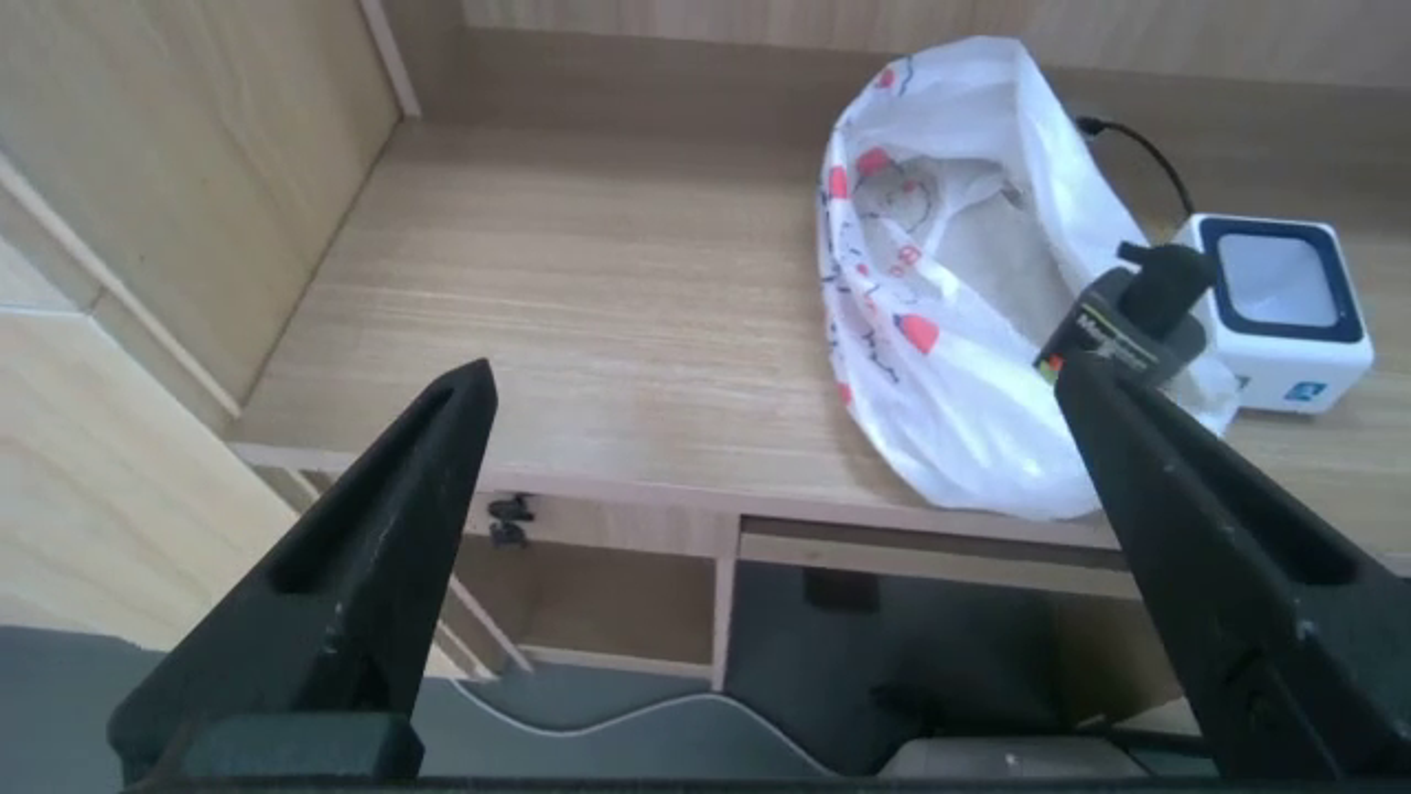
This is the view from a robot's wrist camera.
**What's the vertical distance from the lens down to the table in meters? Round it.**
approximately 0.38 metres

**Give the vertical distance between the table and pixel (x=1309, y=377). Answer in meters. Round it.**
approximately 0.04 metres

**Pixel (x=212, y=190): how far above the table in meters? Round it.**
approximately 0.10 metres

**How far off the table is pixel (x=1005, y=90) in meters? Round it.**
approximately 0.09 metres

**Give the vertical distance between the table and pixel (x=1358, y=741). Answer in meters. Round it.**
approximately 0.31 metres

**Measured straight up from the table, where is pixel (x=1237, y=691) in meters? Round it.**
approximately 0.30 metres

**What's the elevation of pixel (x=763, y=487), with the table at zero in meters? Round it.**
approximately 0.00 metres

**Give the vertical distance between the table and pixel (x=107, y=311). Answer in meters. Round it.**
approximately 0.10 metres

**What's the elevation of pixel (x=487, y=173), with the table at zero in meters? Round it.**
approximately 0.00 metres

